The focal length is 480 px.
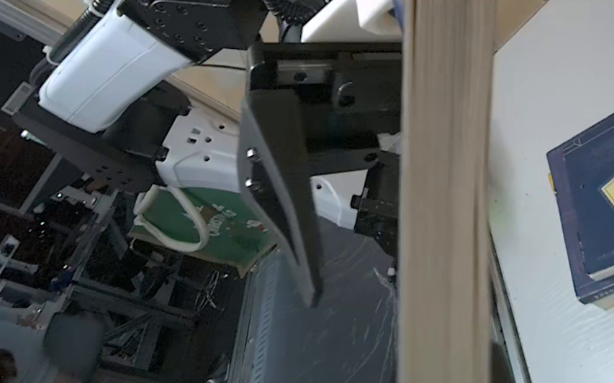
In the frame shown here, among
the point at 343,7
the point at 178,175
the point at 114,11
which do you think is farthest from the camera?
the point at 178,175

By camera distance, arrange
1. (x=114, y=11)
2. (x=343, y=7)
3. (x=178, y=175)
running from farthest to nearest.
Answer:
(x=178, y=175)
(x=114, y=11)
(x=343, y=7)

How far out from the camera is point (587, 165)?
1.298 ft

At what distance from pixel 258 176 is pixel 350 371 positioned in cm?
46.2

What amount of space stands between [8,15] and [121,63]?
486 mm

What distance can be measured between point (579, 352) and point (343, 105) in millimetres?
304

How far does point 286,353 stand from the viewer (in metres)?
0.802

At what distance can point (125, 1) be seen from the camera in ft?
1.036

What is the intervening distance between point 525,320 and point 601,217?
0.429 ft

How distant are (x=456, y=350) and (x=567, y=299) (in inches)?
16.25

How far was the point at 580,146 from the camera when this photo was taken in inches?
16.15

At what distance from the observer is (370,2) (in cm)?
17.7

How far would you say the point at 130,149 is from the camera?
48.7 centimetres

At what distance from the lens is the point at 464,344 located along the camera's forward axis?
0.225 feet

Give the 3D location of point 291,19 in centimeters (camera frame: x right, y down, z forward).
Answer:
(-0.8, -9.5, 28.6)

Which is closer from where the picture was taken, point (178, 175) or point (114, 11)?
point (114, 11)

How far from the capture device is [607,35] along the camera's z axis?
0.472m

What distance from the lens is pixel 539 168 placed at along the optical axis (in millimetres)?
498

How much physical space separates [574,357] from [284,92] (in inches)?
13.04

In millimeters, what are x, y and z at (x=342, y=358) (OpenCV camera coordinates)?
(54, 195, 667)

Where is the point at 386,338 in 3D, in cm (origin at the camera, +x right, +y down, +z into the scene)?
(10.0, 16.0, 60.1)
